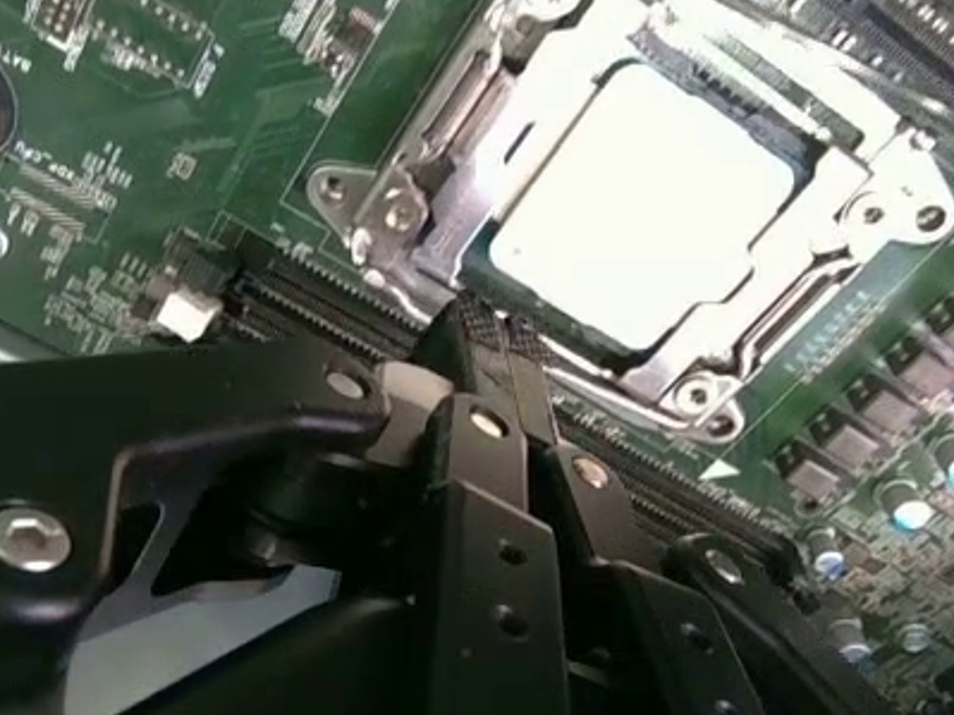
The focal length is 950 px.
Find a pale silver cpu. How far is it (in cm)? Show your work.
Location: (646, 199)
Edge pixels: (574, 318), (719, 112)
Span in the image = √((719 − 574)² + (318 − 112)²) = 252 px
True span ≈ 4.4 cm
Distance from the camera = focal length × true span / span in the image = 950 × 4.4 / 252 = 16.6 cm
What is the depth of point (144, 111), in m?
0.169
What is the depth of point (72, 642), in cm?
7.0
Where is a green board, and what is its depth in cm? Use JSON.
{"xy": [135, 53], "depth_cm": 16.3}
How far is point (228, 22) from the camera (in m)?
0.160
